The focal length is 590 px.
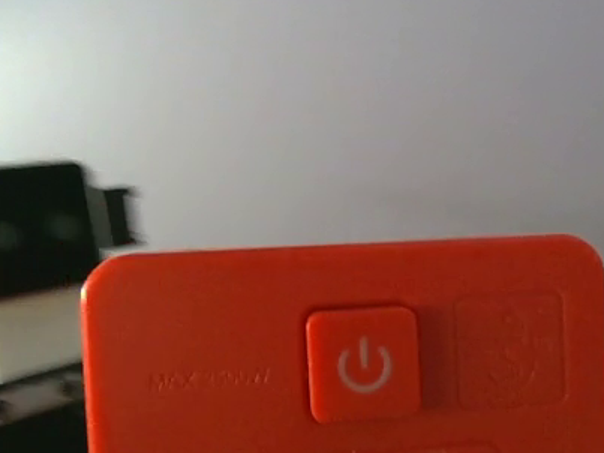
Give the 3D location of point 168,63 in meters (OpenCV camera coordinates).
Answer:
(-0.130, -0.159, 0.601)

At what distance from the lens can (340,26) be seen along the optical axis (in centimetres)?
60.0

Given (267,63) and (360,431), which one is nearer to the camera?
(360,431)

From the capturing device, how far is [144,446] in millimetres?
63

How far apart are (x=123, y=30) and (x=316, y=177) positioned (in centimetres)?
23.4

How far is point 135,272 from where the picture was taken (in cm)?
6.6

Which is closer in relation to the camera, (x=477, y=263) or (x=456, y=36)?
(x=477, y=263)

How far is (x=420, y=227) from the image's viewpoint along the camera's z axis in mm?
622

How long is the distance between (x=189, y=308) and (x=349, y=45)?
0.574m

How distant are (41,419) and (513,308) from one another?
162 mm

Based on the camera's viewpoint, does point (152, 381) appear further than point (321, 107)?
No

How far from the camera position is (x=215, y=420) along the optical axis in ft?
0.208

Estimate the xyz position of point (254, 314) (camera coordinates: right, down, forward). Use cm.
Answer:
(-0.5, 1.0, 6.5)

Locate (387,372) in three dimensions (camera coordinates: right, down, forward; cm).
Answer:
(0.9, 1.6, 6.3)

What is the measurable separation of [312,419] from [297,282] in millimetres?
15

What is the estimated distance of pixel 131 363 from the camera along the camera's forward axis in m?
0.064

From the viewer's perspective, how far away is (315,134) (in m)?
0.612

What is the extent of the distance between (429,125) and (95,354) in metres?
0.581

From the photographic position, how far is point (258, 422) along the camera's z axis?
0.063 m

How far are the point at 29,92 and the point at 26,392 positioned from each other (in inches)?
19.35

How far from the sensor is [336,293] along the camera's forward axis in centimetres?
6.5
